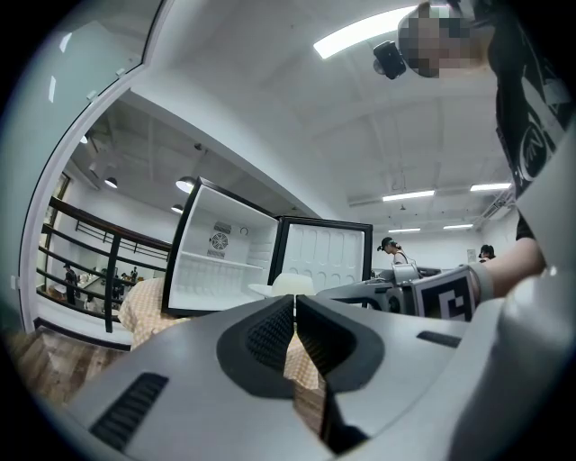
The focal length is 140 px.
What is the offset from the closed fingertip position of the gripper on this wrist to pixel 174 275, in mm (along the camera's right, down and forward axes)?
(-360, 86, 220)

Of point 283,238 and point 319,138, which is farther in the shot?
point 319,138

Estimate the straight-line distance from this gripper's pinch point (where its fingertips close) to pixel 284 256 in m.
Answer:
0.48

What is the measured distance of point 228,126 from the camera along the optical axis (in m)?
1.33

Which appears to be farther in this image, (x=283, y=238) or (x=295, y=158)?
(x=295, y=158)

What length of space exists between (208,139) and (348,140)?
259.2 centimetres

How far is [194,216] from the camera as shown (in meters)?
0.55

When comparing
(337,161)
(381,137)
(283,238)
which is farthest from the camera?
(337,161)

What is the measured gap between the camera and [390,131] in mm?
1981

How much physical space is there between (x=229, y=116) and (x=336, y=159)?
2456 millimetres

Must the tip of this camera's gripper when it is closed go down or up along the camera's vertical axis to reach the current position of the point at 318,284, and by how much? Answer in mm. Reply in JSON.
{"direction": "down", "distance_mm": 169}

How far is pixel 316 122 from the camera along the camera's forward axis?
2.20 metres

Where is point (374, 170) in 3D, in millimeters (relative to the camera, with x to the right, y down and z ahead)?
(2129, -1496, 2942)

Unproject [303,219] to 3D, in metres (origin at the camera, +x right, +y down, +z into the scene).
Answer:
(0.063, -0.049, 0.613)

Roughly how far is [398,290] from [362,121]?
3.08 metres

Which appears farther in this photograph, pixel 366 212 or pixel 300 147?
pixel 366 212

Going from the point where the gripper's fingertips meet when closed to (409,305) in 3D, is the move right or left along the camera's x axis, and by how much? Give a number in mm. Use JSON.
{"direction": "right", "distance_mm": 103}

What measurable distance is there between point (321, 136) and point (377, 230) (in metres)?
4.56

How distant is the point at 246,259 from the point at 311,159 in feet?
8.87

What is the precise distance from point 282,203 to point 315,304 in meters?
3.90

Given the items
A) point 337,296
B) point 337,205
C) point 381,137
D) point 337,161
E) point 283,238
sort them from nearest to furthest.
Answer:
1. point 337,296
2. point 283,238
3. point 381,137
4. point 337,161
5. point 337,205

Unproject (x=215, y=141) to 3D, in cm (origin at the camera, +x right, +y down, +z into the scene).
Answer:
(-82.3, -97.9, 124.4)

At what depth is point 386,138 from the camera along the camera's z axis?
2.13 m

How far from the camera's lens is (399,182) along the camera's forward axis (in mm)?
3033

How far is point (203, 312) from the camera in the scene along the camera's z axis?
0.38 m

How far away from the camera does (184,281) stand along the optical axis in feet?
1.62

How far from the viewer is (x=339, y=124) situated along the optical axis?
2.15 metres
